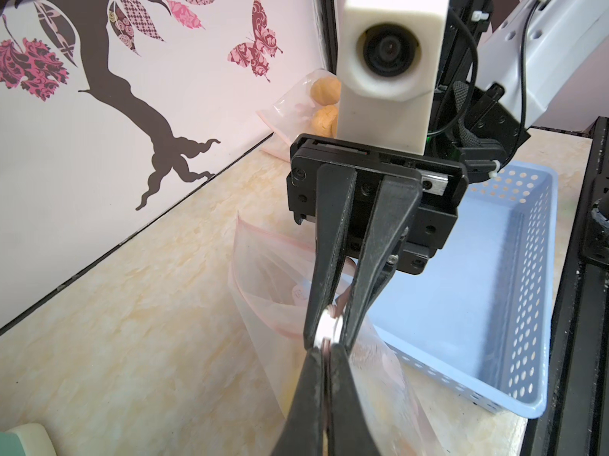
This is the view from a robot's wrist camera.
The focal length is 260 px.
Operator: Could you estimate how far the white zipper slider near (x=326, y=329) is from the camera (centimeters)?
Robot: 10.0 cm
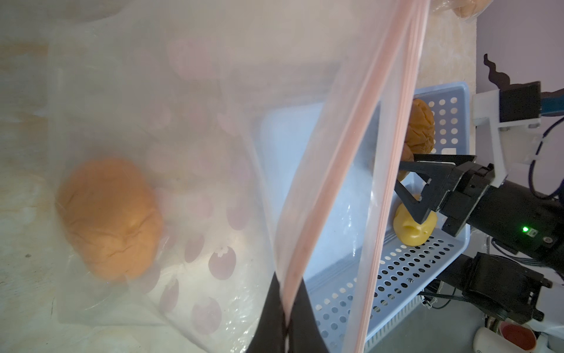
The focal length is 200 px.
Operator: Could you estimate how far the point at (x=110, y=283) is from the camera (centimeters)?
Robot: 18.0 cm
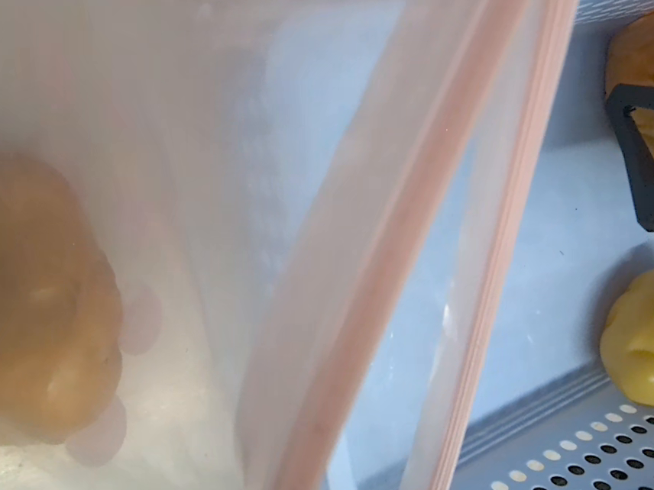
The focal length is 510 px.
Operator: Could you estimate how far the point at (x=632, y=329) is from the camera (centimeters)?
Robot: 34.4 cm
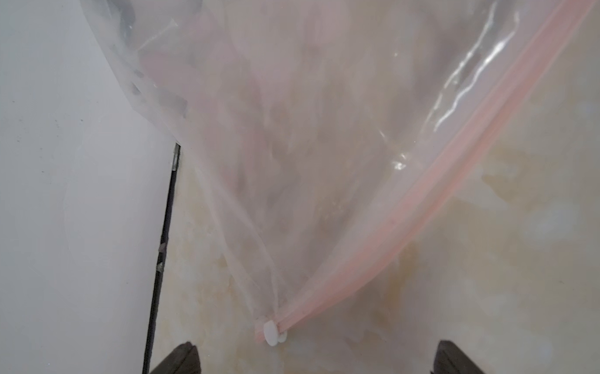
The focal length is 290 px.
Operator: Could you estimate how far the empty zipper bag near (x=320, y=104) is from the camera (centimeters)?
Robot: 16.5 cm
